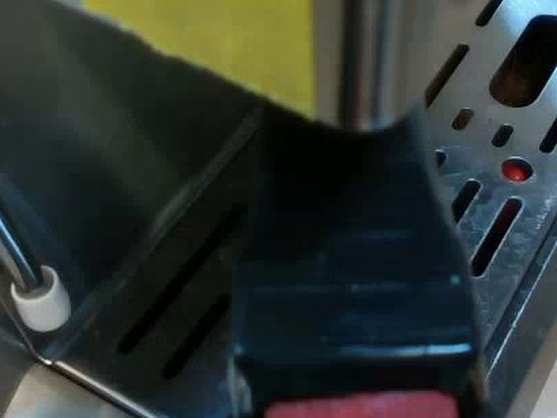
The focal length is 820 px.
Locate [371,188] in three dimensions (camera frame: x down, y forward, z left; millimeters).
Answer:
(-2, 94, -11)

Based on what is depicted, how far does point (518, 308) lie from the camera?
10.04 inches

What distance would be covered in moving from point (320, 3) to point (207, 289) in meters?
0.200

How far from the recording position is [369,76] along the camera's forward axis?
0.073 meters

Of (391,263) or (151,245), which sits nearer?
(391,263)

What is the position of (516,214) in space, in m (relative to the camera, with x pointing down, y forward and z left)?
(0.002, 0.279, -0.081)

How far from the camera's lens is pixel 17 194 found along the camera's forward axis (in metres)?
0.210

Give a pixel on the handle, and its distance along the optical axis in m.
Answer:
[353, 279], 0.084 m

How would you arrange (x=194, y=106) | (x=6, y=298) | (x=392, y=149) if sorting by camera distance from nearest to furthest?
(x=392, y=149)
(x=6, y=298)
(x=194, y=106)

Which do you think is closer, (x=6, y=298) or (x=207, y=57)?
(x=207, y=57)

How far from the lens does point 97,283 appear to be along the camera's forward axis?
0.259m

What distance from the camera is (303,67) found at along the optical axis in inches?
2.92

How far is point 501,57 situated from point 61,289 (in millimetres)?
196

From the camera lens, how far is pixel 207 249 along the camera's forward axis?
0.895 feet

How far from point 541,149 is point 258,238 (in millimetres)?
236

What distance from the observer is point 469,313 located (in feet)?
0.267

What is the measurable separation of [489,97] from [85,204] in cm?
16.0

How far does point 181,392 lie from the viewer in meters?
0.239
